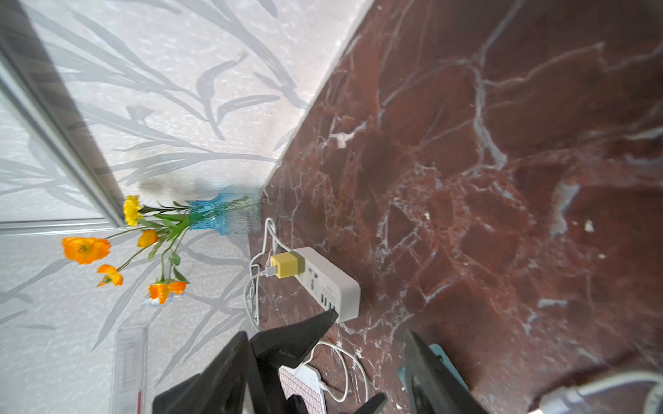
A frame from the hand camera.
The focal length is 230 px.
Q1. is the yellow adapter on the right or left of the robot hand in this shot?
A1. left

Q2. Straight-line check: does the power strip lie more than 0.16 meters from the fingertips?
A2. yes

